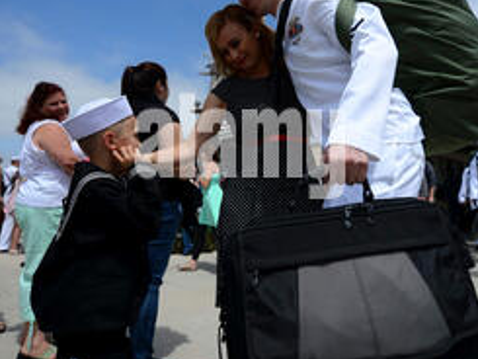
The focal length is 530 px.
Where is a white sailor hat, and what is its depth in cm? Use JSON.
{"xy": [98, 116], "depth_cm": 149.6}
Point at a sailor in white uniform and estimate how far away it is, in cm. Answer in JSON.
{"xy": [391, 172], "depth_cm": 127.7}
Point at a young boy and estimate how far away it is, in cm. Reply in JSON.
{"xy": [86, 344], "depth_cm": 137.9}
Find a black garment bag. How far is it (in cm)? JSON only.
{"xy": [361, 344], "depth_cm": 99.9}
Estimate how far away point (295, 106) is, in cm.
151.0
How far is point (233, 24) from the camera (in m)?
1.578
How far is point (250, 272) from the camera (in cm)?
104.6
